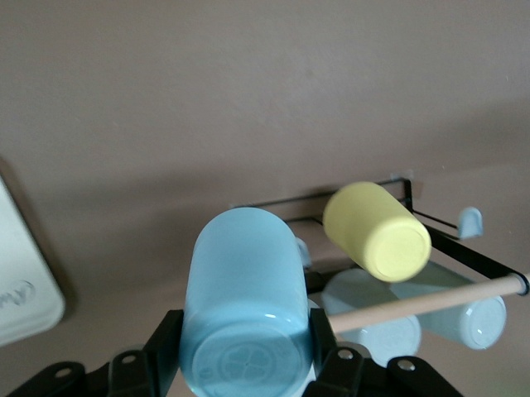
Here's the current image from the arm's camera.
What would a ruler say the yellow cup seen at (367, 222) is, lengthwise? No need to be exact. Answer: My estimate is 11 centimeters.
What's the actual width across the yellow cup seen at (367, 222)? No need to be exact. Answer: 6 centimeters, roughly.
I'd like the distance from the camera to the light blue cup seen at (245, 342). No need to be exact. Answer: Roughly 13 centimeters.
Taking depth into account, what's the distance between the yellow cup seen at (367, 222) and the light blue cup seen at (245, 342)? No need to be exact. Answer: About 17 centimeters, straight-line.
